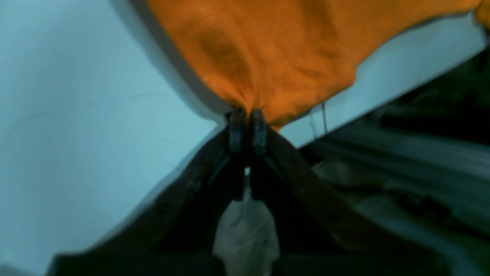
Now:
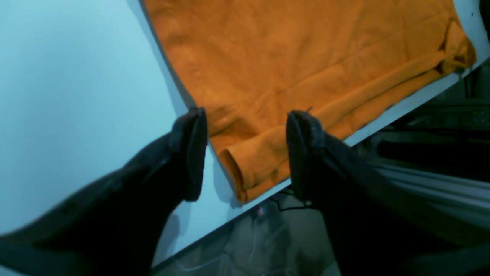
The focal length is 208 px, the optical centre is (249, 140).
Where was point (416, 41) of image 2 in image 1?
out of view
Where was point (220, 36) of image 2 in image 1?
out of view
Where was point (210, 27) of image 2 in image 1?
out of view
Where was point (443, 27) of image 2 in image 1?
out of view
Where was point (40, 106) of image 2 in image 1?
out of view
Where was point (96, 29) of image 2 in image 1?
out of view
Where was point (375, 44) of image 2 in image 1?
out of view
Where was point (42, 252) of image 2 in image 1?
on the gripper
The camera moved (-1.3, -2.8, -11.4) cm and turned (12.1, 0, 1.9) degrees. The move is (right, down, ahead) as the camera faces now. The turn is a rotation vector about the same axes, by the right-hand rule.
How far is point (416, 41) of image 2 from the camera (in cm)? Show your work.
Match in image 1: out of view, so can't triangulate
Depth by eye ~ 34.1 cm
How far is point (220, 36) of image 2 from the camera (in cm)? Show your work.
Match in image 1: out of view, so can't triangulate
Depth by eye ~ 19.5 cm
